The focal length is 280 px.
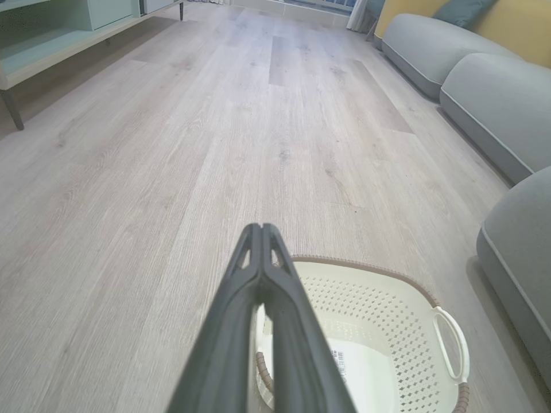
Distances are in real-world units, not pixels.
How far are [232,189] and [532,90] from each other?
4.223 ft

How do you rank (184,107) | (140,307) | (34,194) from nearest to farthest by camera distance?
1. (140,307)
2. (34,194)
3. (184,107)

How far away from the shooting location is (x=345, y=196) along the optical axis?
3.039 ft

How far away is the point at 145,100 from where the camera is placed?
115.7 cm

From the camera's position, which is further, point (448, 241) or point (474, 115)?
point (474, 115)

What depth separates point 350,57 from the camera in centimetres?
238.7

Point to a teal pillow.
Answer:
(463, 8)

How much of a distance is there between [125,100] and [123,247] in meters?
0.779

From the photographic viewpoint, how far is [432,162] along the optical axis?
121.4 cm

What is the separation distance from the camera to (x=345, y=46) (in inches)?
104.74

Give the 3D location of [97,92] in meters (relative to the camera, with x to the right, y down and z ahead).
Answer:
(-0.763, -0.490, 1.144)

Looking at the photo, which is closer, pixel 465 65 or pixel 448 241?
pixel 448 241

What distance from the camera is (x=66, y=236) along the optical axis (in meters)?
0.630

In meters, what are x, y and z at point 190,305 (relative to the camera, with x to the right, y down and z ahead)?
(-0.174, 0.201, 0.568)

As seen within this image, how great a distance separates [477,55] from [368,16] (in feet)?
7.695

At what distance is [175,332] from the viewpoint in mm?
525

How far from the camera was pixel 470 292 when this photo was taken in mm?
724

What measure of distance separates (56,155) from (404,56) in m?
2.363
